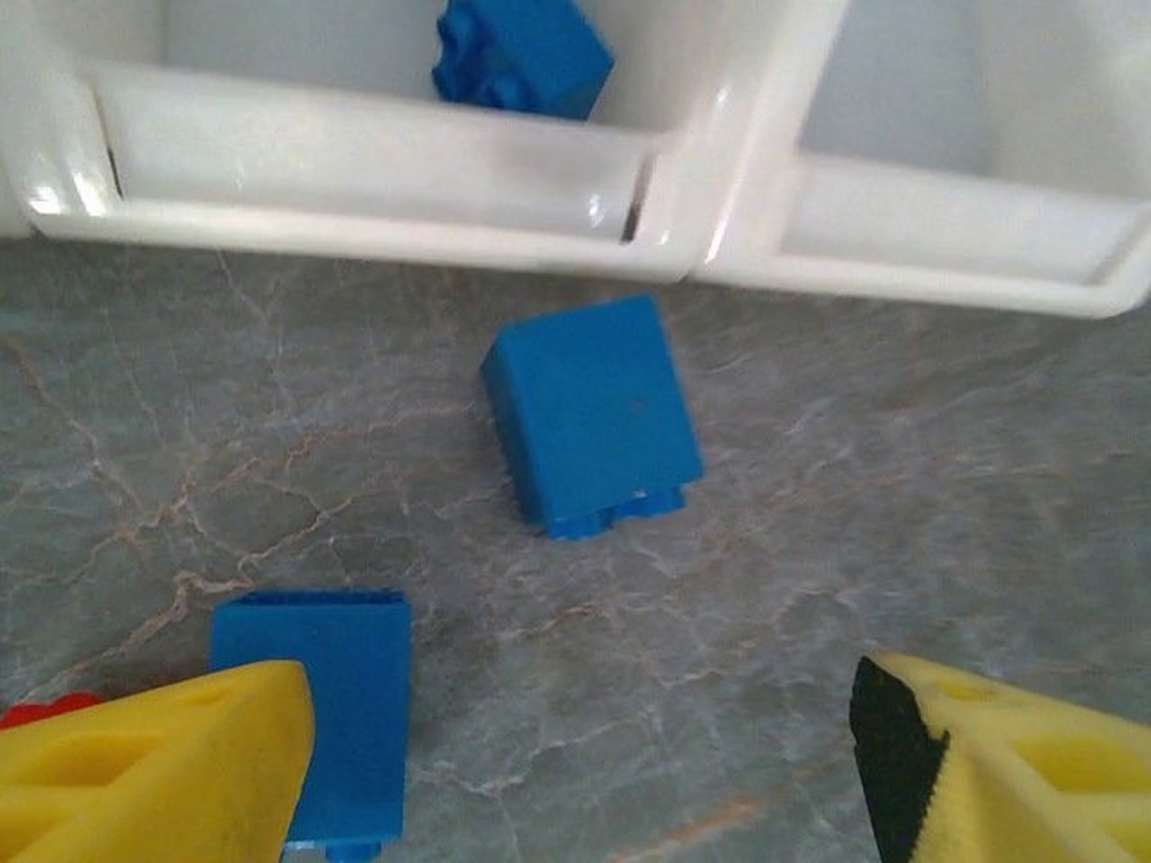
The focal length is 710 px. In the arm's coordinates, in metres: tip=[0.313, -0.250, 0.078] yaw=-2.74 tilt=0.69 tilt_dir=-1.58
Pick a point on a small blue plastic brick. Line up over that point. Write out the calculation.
Small blue plastic brick: pixel (594, 423)
Going straight down, the gripper lands at: (488, 640)
Error right in the picture ≈ 0.015 m
Error up in the picture ≈ 0.043 m
Picture right, in the arm's axes = (cos(yaw), sin(yaw)) = (cos(-2.74), sin(-2.74)) = (-0.920, -0.391)
Picture up, in the arm's axes = (-sin(yaw), cos(yaw)) = (0.391, -0.920)
Move = error right × picture right + error up × picture up = 0.015 × (-0.920, -0.391) + 0.043 × (0.391, -0.920) = (0.003, -0.045) m
Target = tip + move = (0.313, -0.250) + (0.003, -0.045) = (0.316, -0.295) m
Length of the move = √(0.003² + (-0.045)²) = 0.045 m
Lined up already (within 0.02 m)? 0.045 ≥ 0.02, so no
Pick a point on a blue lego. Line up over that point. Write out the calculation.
Blue lego: pixel (349, 639)
Going straight down, the gripper lands at: (488, 640)
Error right in the picture ≈ -0.029 m
Error up in the picture ≈ 0.005 m
Picture right, in the arm's axes = (cos(yaw), sin(yaw)) = (cos(-2.74), sin(-2.74)) = (-0.920, -0.391)
Picture up, in the arm's axes = (-sin(yaw), cos(yaw)) = (0.391, -0.920)
Move = error right × picture right + error up × picture up = -0.029 × (-0.920, -0.391) + 0.005 × (0.391, -0.920) = (0.029, 0.007) m
Target = tip + move = (0.313, -0.250) + (0.029, 0.007) = (0.342, -0.243) m
Length of the move = √(0.029² + 0.007²) = 0.030 m
Lined up already (within 0.02 m)? 0.030 ≥ 0.02, so no
